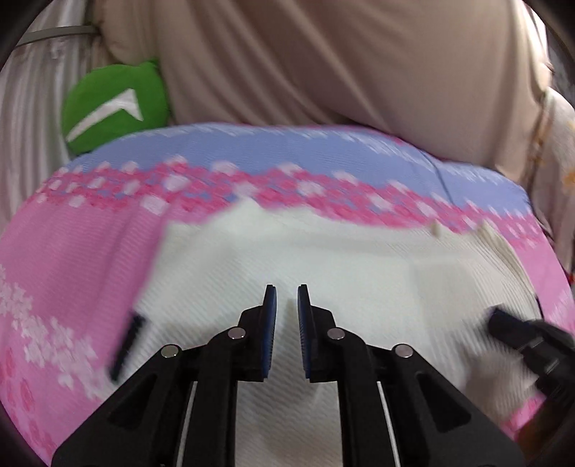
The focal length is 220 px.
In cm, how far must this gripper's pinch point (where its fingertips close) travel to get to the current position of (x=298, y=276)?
3.8

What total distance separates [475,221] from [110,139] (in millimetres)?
884

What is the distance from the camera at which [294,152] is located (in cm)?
38.3

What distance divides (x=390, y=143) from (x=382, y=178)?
0.613ft

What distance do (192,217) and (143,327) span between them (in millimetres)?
163

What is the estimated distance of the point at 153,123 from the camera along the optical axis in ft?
1.553

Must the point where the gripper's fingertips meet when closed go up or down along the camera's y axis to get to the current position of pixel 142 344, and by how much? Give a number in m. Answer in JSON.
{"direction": "down", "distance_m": 0.032}

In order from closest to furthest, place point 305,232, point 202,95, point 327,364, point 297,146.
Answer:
1. point 327,364
2. point 305,232
3. point 297,146
4. point 202,95

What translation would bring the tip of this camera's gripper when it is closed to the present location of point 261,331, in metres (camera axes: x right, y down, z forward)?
(-0.010, 0.004, -0.048)

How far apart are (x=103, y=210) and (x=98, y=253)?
0.091 meters

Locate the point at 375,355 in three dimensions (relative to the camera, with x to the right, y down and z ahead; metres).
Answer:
(0.033, 0.045, 0.069)

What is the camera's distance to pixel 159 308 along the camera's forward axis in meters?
0.125

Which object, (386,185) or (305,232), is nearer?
(305,232)

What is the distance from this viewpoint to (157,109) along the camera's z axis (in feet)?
1.512

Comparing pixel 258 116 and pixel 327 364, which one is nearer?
pixel 327 364

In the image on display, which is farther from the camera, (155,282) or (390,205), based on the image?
(390,205)

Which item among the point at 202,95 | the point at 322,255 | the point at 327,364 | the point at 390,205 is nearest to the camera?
the point at 327,364

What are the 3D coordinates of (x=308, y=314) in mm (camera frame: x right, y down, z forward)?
(10, 36, 95)

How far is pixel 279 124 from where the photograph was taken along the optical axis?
551 millimetres

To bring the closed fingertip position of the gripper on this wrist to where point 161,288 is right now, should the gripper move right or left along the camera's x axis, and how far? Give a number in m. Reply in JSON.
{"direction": "left", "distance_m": 0.091}

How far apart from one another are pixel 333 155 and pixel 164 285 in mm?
358

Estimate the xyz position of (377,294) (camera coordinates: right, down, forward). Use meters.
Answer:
(0.073, 0.047, 0.163)

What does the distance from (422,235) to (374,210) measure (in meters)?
0.079

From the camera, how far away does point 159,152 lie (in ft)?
1.149

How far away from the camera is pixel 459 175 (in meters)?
0.429

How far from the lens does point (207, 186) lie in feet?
0.972

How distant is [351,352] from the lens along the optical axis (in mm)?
66
